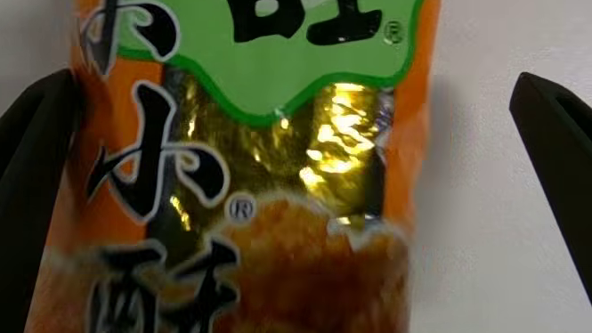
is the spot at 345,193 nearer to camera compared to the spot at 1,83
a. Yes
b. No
a. Yes
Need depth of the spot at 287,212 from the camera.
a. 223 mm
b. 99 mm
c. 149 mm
b. 99 mm
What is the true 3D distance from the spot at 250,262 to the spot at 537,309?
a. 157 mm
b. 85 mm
b. 85 mm
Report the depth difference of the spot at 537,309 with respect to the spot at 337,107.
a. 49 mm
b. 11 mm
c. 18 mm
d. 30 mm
a. 49 mm
